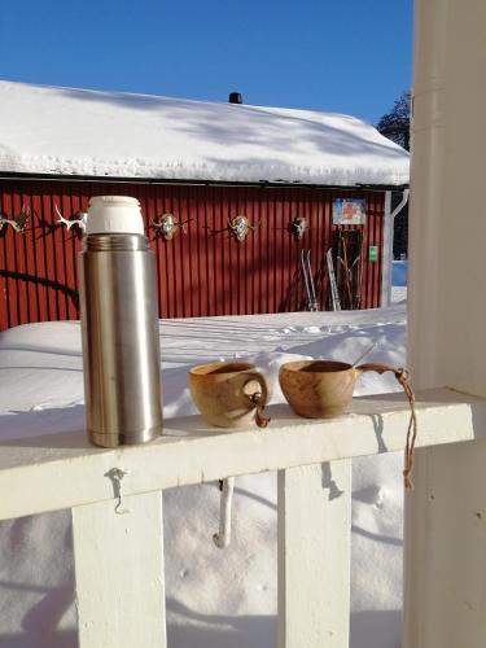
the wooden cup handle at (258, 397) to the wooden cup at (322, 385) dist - 3.2 in
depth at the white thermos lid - 35.0 in
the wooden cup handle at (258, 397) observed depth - 37.7 in
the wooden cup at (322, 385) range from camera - 38.3 in
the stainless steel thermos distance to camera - 35.0 in
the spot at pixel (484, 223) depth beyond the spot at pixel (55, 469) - 6.5 in
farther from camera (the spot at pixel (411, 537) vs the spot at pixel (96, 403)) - the spot at pixel (411, 537)
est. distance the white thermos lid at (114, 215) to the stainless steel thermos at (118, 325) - 4.9 in
